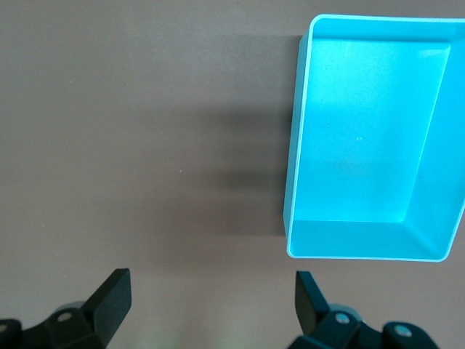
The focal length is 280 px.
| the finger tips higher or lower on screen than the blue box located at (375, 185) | lower |
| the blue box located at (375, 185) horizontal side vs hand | right |
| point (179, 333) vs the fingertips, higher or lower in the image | lower |
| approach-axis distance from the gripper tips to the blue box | 13 inches |
